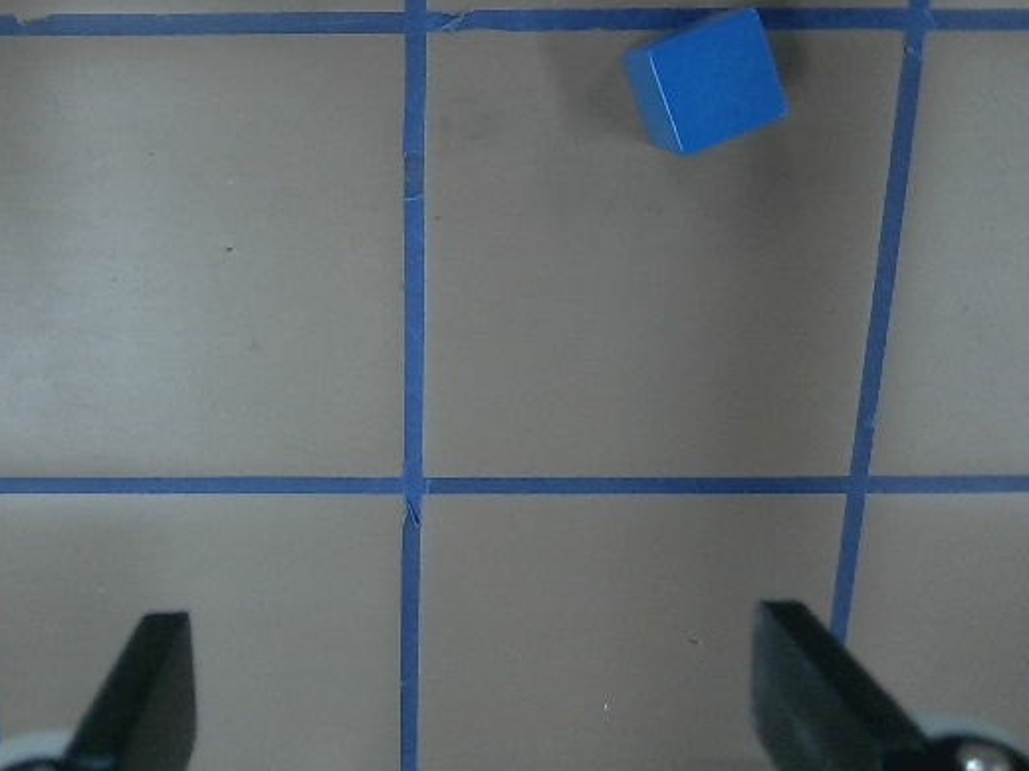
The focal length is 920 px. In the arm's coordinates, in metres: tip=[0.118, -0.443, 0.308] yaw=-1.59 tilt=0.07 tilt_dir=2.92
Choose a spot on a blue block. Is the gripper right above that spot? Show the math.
Blue block: pixel (704, 82)
Going straight down, the gripper lands at: (430, 299)
Offset right in the picture ≈ 0.117 m
Offset up in the picture ≈ 0.102 m
Picture right, in the arm's axes = (cos(yaw), sin(yaw)) = (cos(-1.59), sin(-1.59)) = (-0.019, -1.000)
Picture up, in the arm's axes = (-sin(yaw), cos(yaw)) = (1.000, -0.019)
Move = offset right × picture right + offset up × picture up = 0.117 × (-0.019, -1.000) + 0.102 × (1.000, -0.019) = (0.100, -0.119) m
Goal = tip + move = (0.118, -0.443) + (0.100, -0.119) = (0.218, -0.562) m
Length of the move = √(0.100² + (-0.119)²) = 0.155 m
Lined up (within 0.02 m)? 0.155 ≥ 0.02, so no
